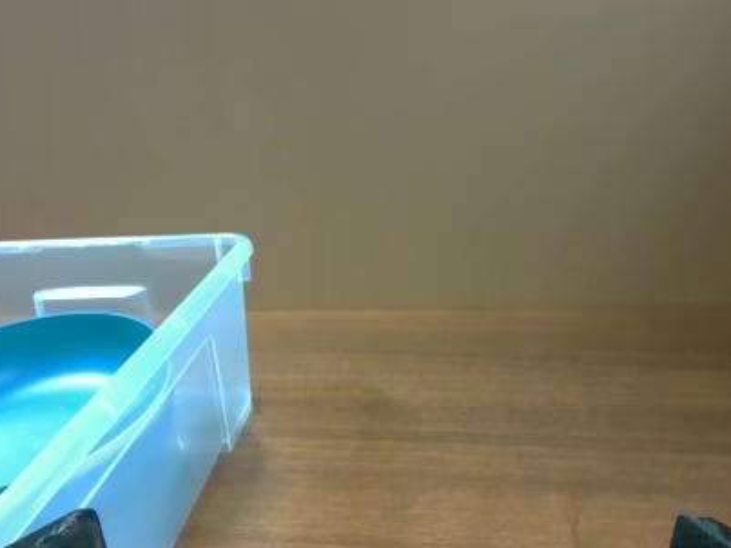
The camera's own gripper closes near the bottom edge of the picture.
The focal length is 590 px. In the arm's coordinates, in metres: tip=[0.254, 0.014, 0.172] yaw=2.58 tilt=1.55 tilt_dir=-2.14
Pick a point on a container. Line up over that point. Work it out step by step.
Container: pixel (182, 392)
Where the gripper would land: below the picture
Gap right in the picture ≈ -0.128 m
Gap up in the picture ≈ 0.209 m
Picture right, in the arm's axes = (cos(yaw), sin(yaw)) = (cos(2.58), sin(2.58)) = (-0.846, 0.533)
Picture up, in the arm's axes = (-sin(yaw), cos(yaw)) = (-0.533, -0.846)
Move = gap right · picture right + gap up · picture up = -0.128 · (-0.846, 0.533) + 0.209 · (-0.533, -0.846) = (-0.003, -0.245) m
Target = tip + move = (0.254, 0.014) + (-0.003, -0.245) = (0.251, -0.231) m
Length of the move = √((-0.003)² + (-0.245)²) = 0.245 m
Lined up before moving (within 0.02 m)? 0.245 ≥ 0.02, so no
